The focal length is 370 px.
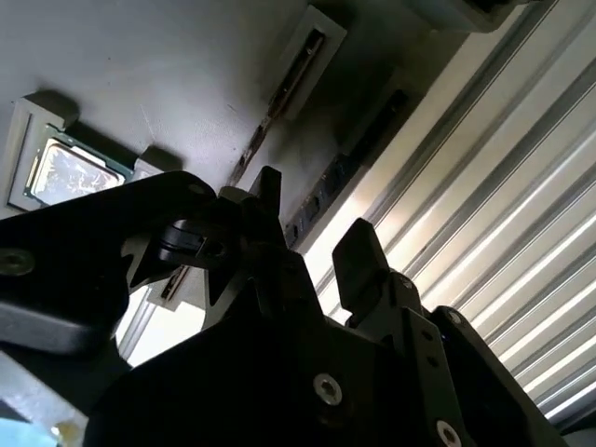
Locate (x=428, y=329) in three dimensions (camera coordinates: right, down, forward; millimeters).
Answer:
(34, 27, 95)

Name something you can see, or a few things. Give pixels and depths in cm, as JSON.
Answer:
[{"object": "dark ram", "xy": [349, 164], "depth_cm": 14.7}]

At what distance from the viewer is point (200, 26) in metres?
0.14

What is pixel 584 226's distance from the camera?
195 millimetres

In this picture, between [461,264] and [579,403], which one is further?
[579,403]

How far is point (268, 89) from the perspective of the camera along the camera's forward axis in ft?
0.49

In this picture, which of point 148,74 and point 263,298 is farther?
point 148,74

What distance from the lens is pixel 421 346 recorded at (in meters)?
0.08

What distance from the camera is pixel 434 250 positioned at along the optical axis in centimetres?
20.1

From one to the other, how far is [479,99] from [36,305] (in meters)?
0.17

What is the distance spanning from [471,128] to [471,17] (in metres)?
0.07

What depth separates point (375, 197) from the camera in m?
0.18

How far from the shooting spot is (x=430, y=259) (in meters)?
0.20

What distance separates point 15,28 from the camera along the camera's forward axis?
137mm

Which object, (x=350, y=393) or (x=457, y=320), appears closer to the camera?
(x=350, y=393)

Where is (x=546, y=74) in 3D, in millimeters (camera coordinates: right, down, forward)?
(107, -64, 157)

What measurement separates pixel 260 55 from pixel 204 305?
13.3 centimetres

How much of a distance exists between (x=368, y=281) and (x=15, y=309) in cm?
9.6
